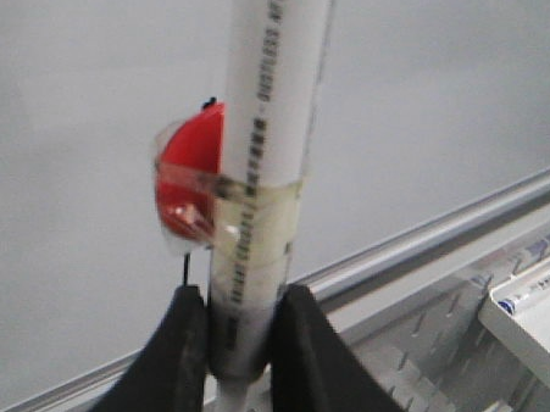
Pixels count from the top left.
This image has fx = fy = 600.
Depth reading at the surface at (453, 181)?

34.3 cm

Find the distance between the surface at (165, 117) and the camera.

19.0 cm

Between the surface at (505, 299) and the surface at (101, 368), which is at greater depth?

the surface at (505, 299)

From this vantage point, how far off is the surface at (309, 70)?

8.5 cm

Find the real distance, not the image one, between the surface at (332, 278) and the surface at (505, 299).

25.6 cm

